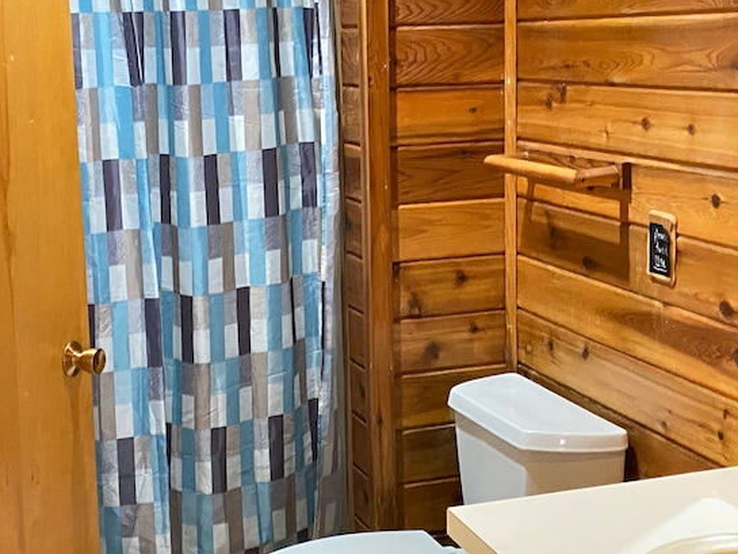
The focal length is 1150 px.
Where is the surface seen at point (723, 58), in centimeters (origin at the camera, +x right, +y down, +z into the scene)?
(59, -37, 192)

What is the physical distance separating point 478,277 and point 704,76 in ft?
2.98

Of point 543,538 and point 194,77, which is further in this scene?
point 194,77

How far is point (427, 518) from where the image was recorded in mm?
2831

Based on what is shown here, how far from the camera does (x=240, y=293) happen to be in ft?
9.13

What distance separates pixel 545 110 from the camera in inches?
98.4

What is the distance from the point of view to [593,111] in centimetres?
231

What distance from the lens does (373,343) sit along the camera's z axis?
2721 mm

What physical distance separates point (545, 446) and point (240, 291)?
892 millimetres

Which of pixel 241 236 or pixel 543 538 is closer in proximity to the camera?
pixel 543 538

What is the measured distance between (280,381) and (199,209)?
482 mm

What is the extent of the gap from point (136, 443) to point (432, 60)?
1.14 meters

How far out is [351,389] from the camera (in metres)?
2.93

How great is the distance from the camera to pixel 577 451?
226cm

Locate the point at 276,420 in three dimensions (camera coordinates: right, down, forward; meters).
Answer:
(-0.23, 0.36, 2.87)

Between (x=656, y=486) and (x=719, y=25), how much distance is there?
2.55 ft

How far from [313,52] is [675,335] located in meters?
1.16

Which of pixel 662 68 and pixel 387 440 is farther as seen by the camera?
pixel 387 440

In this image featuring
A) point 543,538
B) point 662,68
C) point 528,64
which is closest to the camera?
point 543,538

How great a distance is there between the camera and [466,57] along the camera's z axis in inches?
104

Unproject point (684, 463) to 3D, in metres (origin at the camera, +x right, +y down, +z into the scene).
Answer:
(0.59, 0.35, 2.13)

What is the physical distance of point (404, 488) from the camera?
280 centimetres

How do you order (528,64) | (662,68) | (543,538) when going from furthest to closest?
(528,64) > (662,68) > (543,538)
